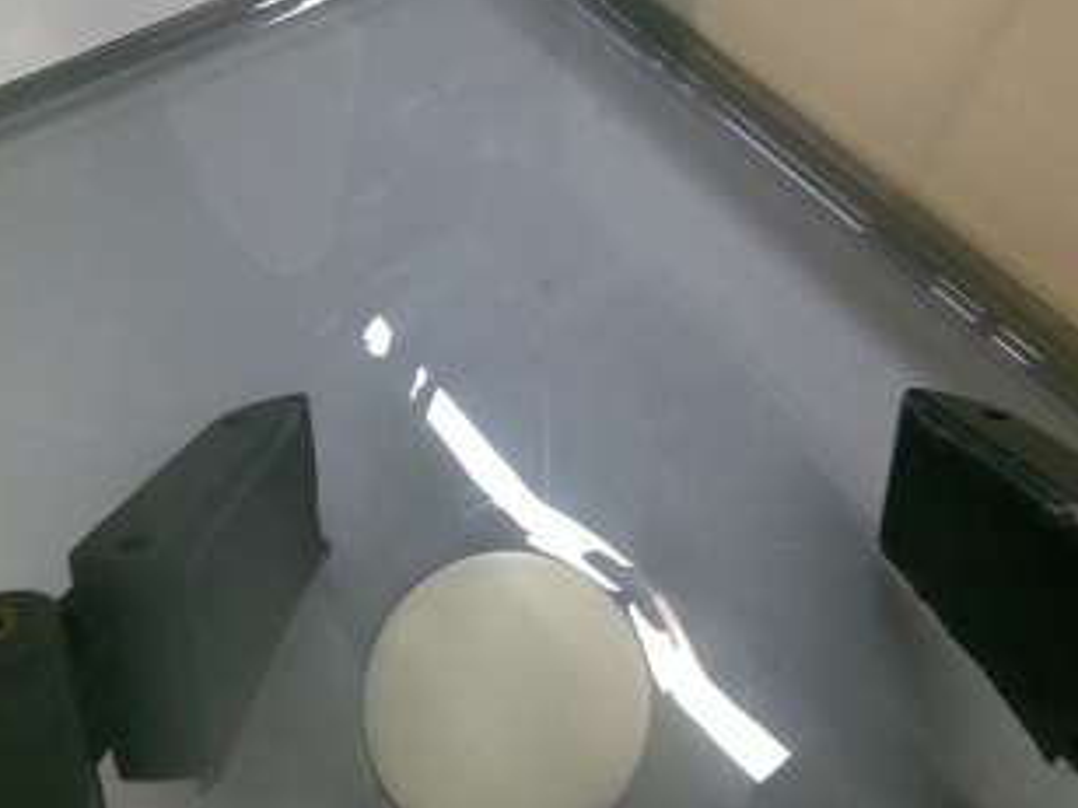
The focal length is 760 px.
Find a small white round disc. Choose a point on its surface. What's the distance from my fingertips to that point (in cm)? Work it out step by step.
Where the fingertips would meet: at (594, 449), depth: about 11.2 cm
Small white round disc: at (505, 680), depth: about 9.5 cm
Forward = object depth - fingertip depth = 9.5 - 11.2 = -1.7 cm
Right of the fingertips: about -1.2 cm
Down from the fingertips: about 2.8 cm
Straight-line distance = sqrt(forward^2 + right^2 + down^2) = sqrt((-1.7)^2 + (-1.2)^2 + 2.8^2) = 3.5 cm
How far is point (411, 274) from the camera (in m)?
0.131
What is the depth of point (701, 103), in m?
0.151
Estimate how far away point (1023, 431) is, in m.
0.078
